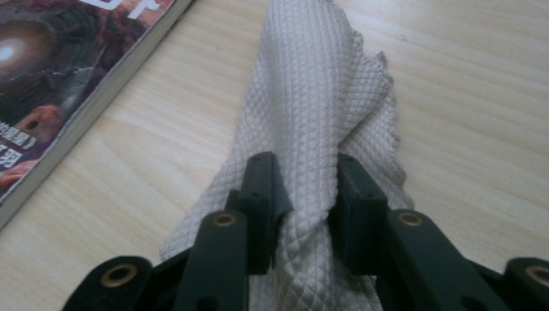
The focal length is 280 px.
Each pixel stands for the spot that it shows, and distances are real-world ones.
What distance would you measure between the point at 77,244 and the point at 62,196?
0.024 metres

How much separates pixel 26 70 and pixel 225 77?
102 mm

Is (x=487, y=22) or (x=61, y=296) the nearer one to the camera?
(x=61, y=296)

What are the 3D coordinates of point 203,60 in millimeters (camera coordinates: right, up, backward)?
(-39, 52, -154)

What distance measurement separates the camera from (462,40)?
156 mm

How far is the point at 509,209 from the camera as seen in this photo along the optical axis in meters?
0.117

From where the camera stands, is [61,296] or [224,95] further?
[224,95]

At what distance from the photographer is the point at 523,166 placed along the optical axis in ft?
0.409

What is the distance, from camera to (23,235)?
11.6 centimetres

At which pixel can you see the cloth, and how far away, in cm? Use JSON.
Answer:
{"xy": [316, 97], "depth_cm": 9.7}

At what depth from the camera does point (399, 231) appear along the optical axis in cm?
6.3

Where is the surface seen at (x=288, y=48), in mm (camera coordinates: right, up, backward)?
(6, 43, -113)

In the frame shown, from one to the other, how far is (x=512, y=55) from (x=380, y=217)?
0.482 feet

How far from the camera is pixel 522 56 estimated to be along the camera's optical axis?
150 millimetres

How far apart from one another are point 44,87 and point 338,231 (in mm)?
155

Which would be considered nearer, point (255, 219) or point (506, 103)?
point (255, 219)

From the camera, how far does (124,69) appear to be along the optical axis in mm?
147

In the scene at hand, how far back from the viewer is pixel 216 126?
5.36 inches
